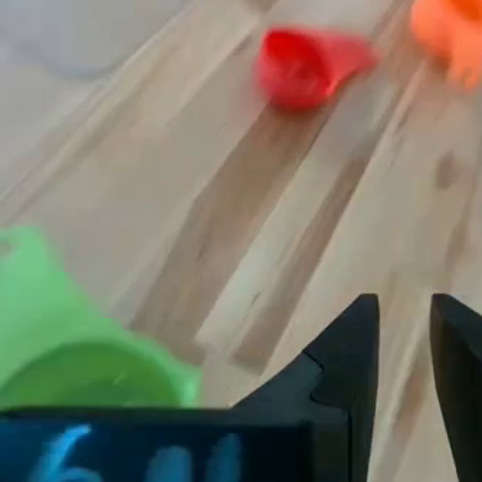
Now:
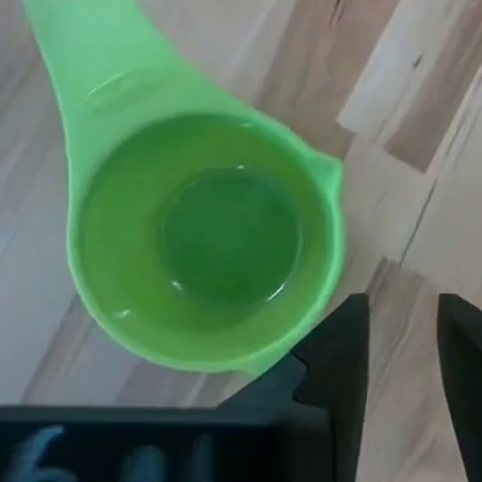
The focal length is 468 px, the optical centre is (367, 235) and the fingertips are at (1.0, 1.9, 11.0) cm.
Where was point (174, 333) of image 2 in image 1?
out of view
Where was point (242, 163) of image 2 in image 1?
[118, 378]
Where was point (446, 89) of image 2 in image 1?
[277, 315]
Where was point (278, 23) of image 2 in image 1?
[153, 272]
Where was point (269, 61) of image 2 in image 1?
[144, 297]
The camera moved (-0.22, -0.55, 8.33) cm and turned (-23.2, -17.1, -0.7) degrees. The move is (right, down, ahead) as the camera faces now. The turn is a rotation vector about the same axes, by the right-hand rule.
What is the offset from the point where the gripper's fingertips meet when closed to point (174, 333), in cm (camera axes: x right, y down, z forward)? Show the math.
In image 1: out of view, so can't triangulate
Estimated depth: about 15.2 cm
Right of the camera = (x - centre x) * depth / focal length = (174 - 367) * 15.2 / 468 = -6.3 cm
Down from the camera = (y - centre y) * depth / focal length = (333 - 235) * 15.2 / 468 = 3.2 cm
From the fingertips = (right, down, depth) - fingertips = (-6.3, 3.2, 15.2) - (1.0, 1.9, 11.0) = (-7.3, 1.3, 4.2) cm
Would closing now pinch that exact spot? no
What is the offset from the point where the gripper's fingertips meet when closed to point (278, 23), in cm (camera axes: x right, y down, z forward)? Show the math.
In image 1: (153, 272)
Lens distortion: small
With the camera's turn undone = (153, 272) rotated by (23.2, 17.1, 0.7) degrees = (301, 79)
Disparity in y = 79 - 23 = 56 px
Pixels from centre = 79 - 235 = -156 px
Depth = (focal length * move down - pixels from centre * move ahead) / disparity = (468 * (-0.55) - (-156) * 8.33) / 56 = (-257.4 - (-1299.48)) / 56 = 1042.08 / 56 = 18.6 cm
Right of the camera = (x - centre x) * depth / focal length = (278 - 367) * 18.6 / 468 = -3.5 cm
Down from the camera = (y - centre y) * depth / focal length = (23 - 235) * 18.6 / 468 = -8.4 cm
From the fingertips = (right, down, depth) - fingertips = (-3.5, -8.4, 18.6) - (1.0, 1.9, 11.0) = (-4.5, -10.3, 7.6) cm
Would closing now pinch that exact spot? no
